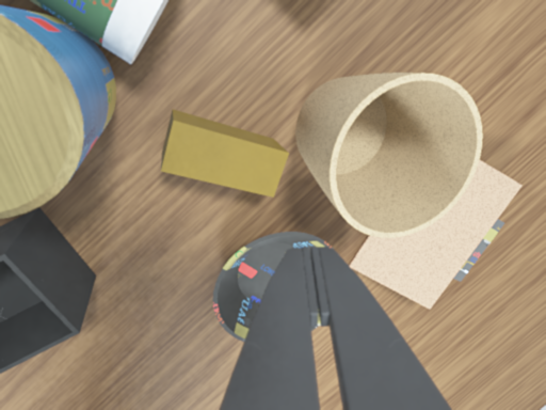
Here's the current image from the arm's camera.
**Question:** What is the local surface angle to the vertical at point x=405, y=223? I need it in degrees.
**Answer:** 3

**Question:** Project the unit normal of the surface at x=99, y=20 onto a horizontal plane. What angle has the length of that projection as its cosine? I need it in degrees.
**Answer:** 50

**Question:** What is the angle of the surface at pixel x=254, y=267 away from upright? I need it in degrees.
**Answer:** 90

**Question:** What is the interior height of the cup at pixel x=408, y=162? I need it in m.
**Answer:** 0.081

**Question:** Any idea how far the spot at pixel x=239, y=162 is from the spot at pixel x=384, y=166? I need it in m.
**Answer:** 0.112

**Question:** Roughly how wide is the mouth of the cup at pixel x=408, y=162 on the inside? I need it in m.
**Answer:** 0.084

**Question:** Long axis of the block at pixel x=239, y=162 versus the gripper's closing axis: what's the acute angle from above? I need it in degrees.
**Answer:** 21

